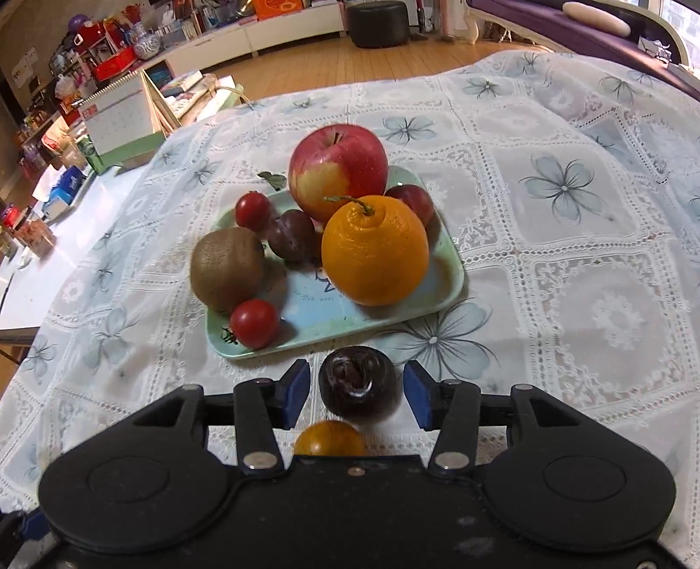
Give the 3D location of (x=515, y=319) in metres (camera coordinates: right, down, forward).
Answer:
(0.100, 0.021, 0.192)

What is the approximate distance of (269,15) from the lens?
5.747 ft

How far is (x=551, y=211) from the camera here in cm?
22.5

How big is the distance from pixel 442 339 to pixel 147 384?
21.4 cm

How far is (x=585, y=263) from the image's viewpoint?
198 millimetres

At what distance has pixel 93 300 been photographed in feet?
1.013

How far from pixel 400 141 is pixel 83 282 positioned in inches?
19.84

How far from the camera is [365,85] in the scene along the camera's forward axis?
452 millimetres

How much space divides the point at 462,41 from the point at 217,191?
222.9cm

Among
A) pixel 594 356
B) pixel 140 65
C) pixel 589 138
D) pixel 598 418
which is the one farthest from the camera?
pixel 140 65

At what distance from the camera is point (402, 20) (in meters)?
1.549

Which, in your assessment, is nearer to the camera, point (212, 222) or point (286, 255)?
point (286, 255)

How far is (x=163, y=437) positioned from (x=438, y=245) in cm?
21.4

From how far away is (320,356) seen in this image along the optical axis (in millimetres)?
209

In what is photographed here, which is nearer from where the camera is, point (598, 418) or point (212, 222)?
point (598, 418)

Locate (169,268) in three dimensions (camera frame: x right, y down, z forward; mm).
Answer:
(-172, -17, 261)

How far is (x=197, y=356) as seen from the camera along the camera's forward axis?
0.221m

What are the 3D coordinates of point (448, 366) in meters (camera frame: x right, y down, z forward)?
(0.054, 0.047, 0.187)

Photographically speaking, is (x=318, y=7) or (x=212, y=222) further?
(x=318, y=7)

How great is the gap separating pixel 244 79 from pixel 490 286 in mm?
2224

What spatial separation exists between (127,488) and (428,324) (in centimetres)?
18.9

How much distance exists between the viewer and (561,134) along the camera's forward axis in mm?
273

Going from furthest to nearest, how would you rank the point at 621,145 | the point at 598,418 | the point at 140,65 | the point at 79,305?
the point at 140,65
the point at 79,305
the point at 621,145
the point at 598,418
